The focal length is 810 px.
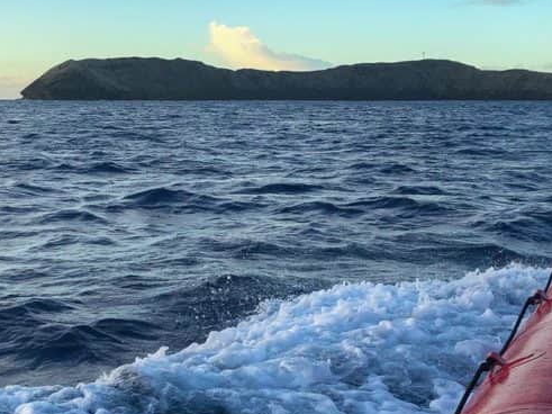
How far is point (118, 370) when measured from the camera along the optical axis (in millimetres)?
6109

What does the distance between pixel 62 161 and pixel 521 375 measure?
25.6 metres

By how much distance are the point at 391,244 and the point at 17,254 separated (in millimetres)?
5578

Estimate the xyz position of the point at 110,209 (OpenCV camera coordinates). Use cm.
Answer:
(-328, 5, 1602)

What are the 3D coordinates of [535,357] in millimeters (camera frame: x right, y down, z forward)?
(1049, 604, 3300)

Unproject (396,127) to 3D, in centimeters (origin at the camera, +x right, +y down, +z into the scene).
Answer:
(782, -518, 5232)

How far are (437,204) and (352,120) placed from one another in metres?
51.1

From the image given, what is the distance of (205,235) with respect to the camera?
13008 mm

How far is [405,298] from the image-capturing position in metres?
8.32

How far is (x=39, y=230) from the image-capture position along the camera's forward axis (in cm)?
1392

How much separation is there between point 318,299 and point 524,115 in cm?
7551

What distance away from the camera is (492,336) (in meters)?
7.36

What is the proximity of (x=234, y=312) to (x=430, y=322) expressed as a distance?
2121mm

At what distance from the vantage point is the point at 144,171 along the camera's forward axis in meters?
23.4

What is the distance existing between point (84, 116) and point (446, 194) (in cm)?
6337

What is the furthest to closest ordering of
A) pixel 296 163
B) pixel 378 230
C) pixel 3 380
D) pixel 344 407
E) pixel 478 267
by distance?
pixel 296 163
pixel 378 230
pixel 478 267
pixel 3 380
pixel 344 407

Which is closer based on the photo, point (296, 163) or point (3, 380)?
point (3, 380)

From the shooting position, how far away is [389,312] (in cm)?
784

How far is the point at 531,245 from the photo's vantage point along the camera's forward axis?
11961 mm

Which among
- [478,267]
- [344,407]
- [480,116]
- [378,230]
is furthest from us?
[480,116]

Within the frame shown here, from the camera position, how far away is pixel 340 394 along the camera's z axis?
5.96 meters

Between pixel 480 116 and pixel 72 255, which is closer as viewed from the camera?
pixel 72 255
